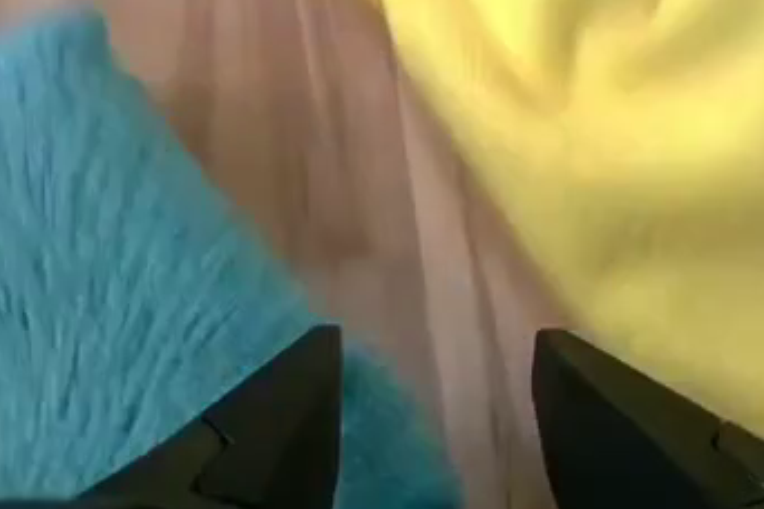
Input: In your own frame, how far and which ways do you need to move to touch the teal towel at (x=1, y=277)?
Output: Left 0.078 m, up 0.005 m, forward 0.020 m.
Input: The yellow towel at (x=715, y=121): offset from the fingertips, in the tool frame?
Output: Right 0.049 m, up 0.031 m, forward 0.033 m.
